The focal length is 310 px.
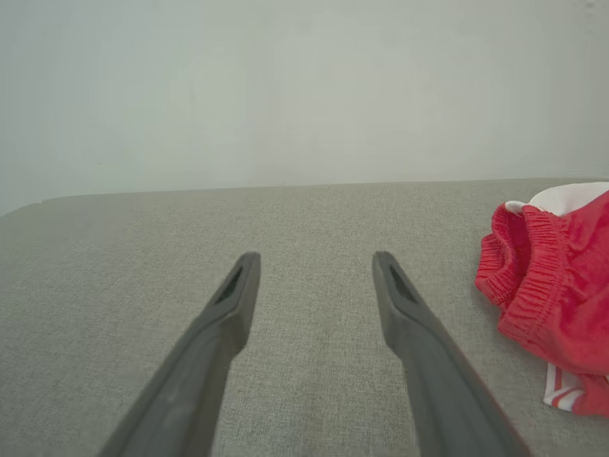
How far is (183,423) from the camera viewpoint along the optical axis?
0.06 m

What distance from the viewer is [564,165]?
500 millimetres

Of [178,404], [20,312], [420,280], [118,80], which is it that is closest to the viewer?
[178,404]

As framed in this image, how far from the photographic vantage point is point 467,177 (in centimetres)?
55.1

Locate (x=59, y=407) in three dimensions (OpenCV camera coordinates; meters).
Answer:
(-0.162, 0.119, 0.209)

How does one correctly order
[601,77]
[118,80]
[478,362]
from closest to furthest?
[478,362] < [601,77] < [118,80]

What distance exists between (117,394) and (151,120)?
0.56 metres

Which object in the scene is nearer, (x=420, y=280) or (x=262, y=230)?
(x=420, y=280)

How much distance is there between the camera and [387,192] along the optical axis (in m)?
0.40

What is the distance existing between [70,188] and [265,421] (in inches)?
33.22

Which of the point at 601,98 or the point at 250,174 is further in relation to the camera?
the point at 250,174

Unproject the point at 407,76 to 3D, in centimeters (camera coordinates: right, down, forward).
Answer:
(16.6, -24.5, 49.0)

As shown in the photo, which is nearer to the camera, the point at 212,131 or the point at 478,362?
the point at 478,362

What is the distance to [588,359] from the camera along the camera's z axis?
140 mm

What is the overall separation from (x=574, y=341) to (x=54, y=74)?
34.52 inches

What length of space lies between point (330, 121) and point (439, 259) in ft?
1.22

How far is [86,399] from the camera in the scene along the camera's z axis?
8.29 inches

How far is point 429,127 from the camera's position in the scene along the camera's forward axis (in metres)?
0.52

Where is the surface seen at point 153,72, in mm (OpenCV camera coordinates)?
(-277, -287, 581)

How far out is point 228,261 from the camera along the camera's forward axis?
0.985 feet

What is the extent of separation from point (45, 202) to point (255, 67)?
0.42 metres

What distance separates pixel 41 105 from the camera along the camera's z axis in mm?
676

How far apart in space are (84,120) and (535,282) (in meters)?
0.82
